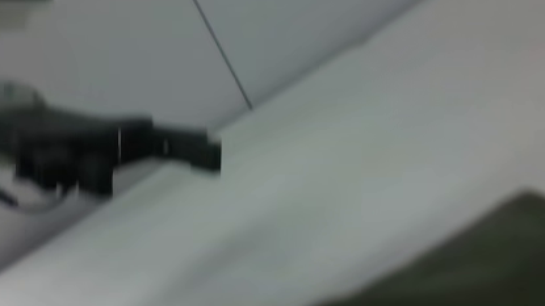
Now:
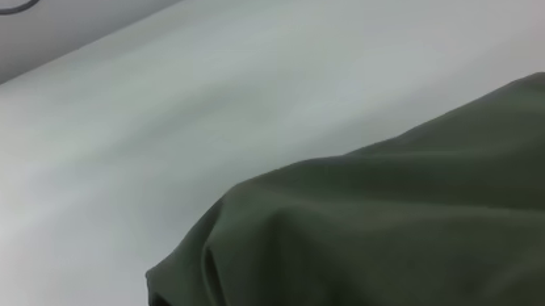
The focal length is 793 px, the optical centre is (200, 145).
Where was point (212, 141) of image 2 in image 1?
[240, 283]
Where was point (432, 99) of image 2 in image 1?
[432, 221]
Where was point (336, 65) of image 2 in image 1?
[344, 195]
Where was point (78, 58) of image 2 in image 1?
[108, 213]
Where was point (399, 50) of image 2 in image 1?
[398, 175]
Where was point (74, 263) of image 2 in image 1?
out of view
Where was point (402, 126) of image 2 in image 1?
[409, 251]
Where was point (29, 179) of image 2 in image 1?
out of view
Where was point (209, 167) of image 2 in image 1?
out of view
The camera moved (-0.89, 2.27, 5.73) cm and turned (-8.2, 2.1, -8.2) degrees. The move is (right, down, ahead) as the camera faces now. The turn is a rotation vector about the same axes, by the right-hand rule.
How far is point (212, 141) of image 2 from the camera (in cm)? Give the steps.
Same point in image 1: (240, 283)
Lens distortion: small
With the camera's turn undone = (240, 283) rotated by (8.2, -2.1, 8.2) degrees = (199, 171)
Shift in y = 171 - 141 = 30 px
Pixels from centre = 171 - 145 = 26 px
Depth = (focal length × move down - pixels from centre × move ahead) / shift = (793 × 2.27 - 26 × 5.73) / 30 = (1800.11 - 148.98) / 30 = 1651.13 / 30 = 55.0 cm
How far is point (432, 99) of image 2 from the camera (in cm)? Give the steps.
Same point in image 1: (432, 221)
Lens distortion: small
With the camera's turn undone = (432, 221) rotated by (8.2, -2.1, 8.2) degrees = (395, 137)
Shift in y = 137 - 99 = 38 px
Pixels from centre = 137 - 145 = -8 px
Depth = (focal length × move down - pixels from centre × move ahead) / shift = (793 × 2.27 - (-8) × 5.73) / 38 = (1800.11 - (-45.84)) / 38 = 1845.95 / 38 = 48.6 cm
